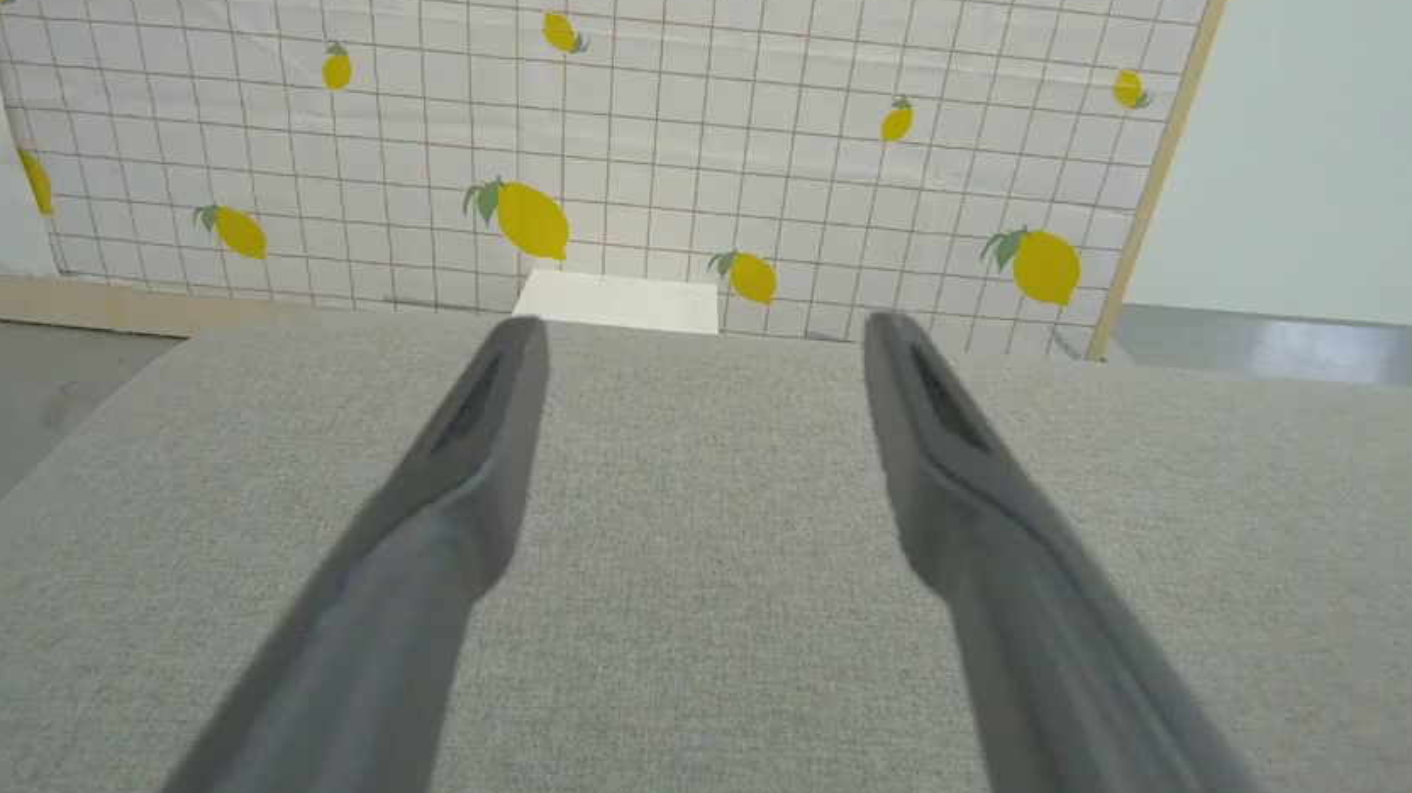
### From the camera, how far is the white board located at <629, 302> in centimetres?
Approx. 92.6 centimeters

